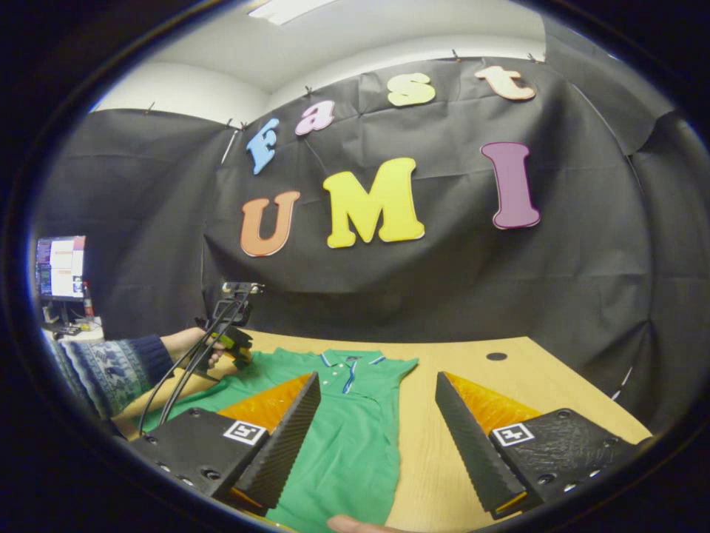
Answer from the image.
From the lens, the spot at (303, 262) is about 35 inches away.
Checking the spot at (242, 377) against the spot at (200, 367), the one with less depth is the spot at (200, 367).
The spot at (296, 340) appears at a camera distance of 32 inches.
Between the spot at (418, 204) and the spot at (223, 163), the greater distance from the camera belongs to the spot at (223, 163).
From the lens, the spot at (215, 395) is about 14 inches away.
